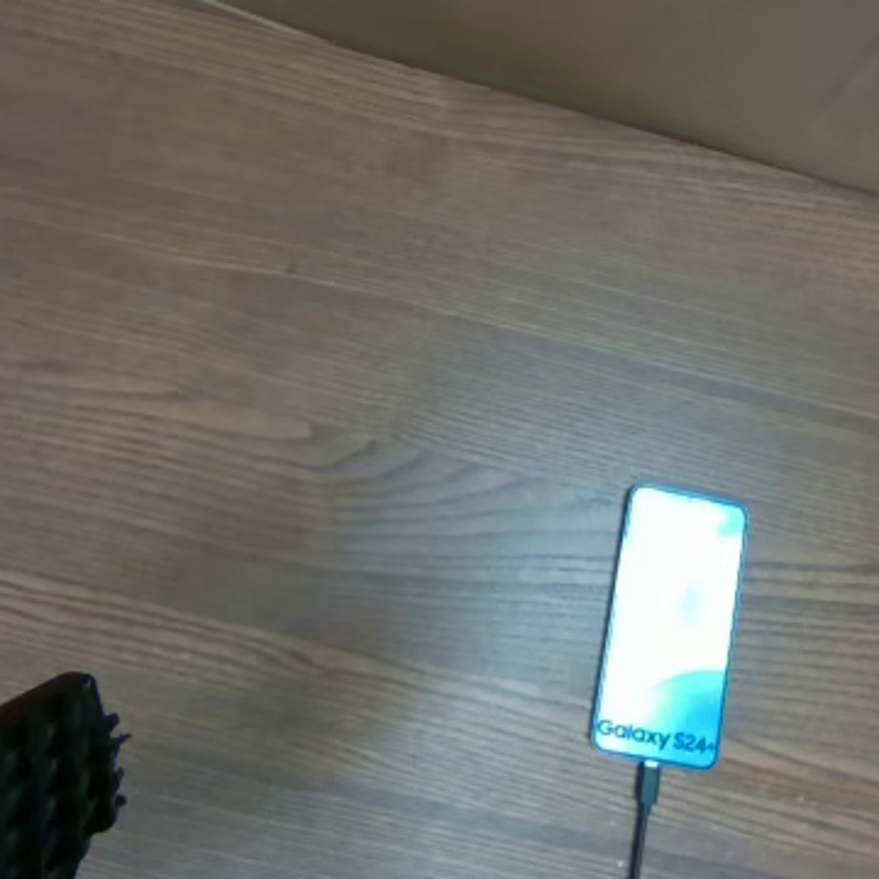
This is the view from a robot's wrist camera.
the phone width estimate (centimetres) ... 7.3
